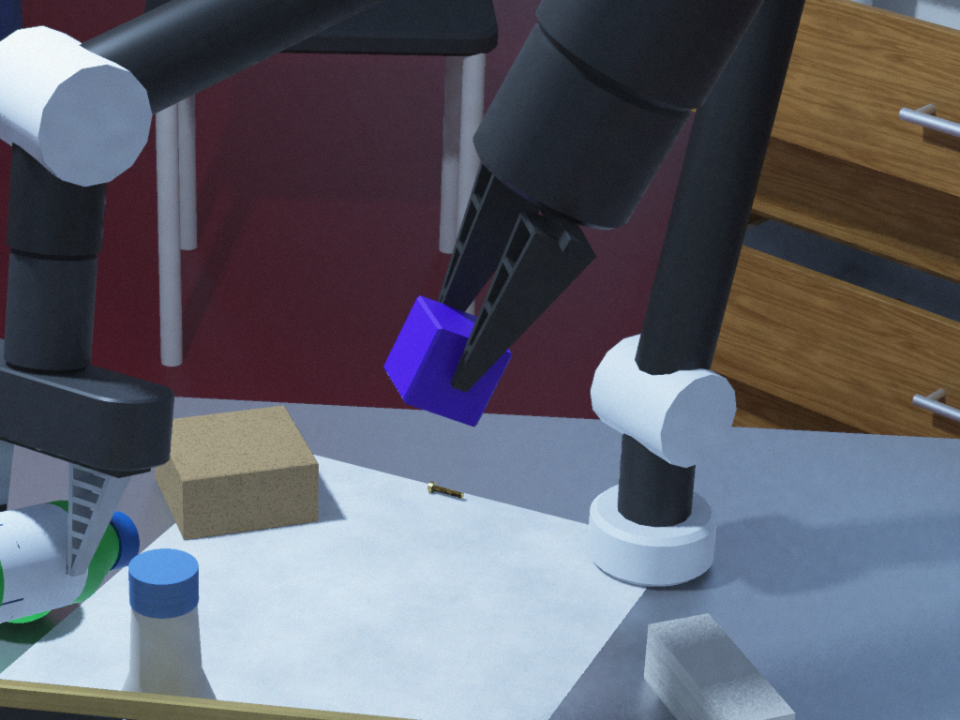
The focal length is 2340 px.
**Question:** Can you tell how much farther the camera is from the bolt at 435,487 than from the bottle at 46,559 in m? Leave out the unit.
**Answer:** 0.38

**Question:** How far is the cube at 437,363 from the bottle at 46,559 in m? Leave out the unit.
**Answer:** 0.34

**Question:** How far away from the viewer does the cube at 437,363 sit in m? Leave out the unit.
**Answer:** 0.90

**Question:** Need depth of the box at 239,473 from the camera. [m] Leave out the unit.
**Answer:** 1.47

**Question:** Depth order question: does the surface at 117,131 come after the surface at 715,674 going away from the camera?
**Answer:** No.

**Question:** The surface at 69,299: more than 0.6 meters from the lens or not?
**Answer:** Yes.

